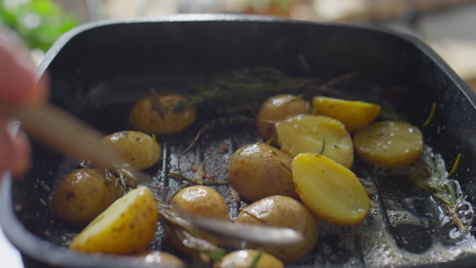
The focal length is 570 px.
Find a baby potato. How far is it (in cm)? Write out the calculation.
Position in the image: (122, 226)
Edges: (75, 249), (155, 205)
Apparent size = √((155 − 75)² + (249 − 205)²) = 91 px
Real size ≈ 4.3 cm
Distance = focal length × real size ÷ apparent size = 570 × 4.3 ÷ 91 = 26.9 cm
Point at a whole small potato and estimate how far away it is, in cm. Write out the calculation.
Position in the image: (285, 219)
Edges: (251, 204), (314, 244)
Apparent size = √((314 − 251)² + (244 − 204)²) = 75 px
Real size ≈ 3.7 cm
Distance = focal length × real size ÷ apparent size = 570 × 3.7 ÷ 75 = 28.1 cm
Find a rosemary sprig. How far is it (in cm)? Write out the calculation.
Position in the image: (254, 86)
Edges: (174, 104), (356, 74)
Apparent size = √((356 − 174)² + (104 − 74)²) = 184 px
Real size ≈ 13.2 cm
Distance = focal length × real size ÷ apparent size = 570 × 13.2 ÷ 184 = 40.9 cm
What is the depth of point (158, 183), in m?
0.339
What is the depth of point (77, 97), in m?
0.390
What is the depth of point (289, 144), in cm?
34.2
